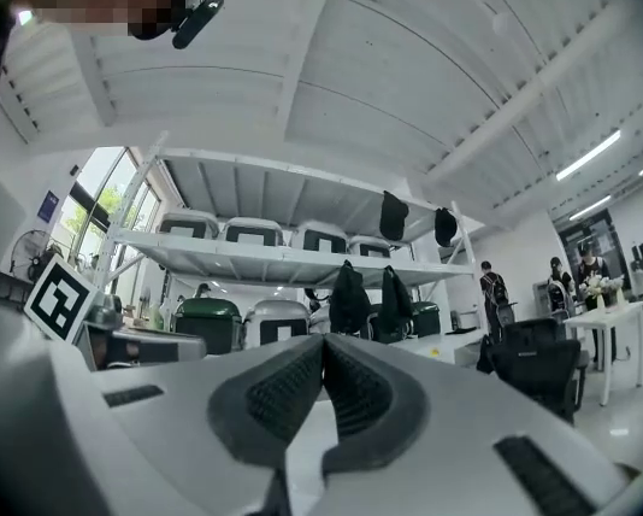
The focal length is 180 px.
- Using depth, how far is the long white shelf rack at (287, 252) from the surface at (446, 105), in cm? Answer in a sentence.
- Measured in 3D, the distance from the long white shelf rack at (287, 252) to the surface at (446, 105) is 204.8 centimetres.
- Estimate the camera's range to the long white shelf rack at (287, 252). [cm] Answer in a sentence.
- From where the picture was taken, the long white shelf rack at (287, 252) is about 66.0 centimetres away.
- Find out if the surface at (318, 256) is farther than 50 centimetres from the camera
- Yes.
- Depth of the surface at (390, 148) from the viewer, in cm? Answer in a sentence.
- In this image, the depth of the surface at (390, 148) is roughly 180.9 centimetres.
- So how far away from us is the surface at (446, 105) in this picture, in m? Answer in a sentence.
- The distance between the lens and the surface at (446, 105) is 1.200 metres.
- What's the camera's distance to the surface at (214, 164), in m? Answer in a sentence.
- From the lens, the surface at (214, 164) is about 0.741 metres away.
